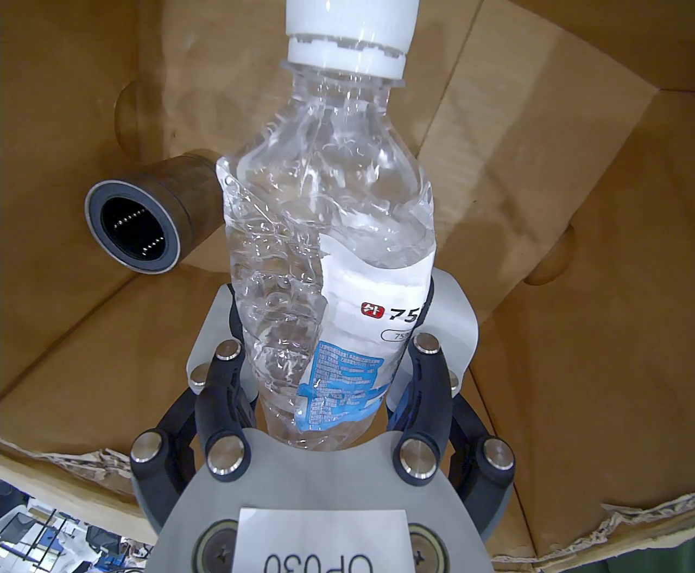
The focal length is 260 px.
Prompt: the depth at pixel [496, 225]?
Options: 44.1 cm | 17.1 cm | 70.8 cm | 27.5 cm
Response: 17.1 cm

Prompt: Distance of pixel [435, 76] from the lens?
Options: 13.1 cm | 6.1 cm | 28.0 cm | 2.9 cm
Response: 13.1 cm

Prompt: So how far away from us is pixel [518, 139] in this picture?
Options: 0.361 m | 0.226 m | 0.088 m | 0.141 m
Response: 0.141 m

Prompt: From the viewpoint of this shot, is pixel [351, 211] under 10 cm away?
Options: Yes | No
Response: Yes

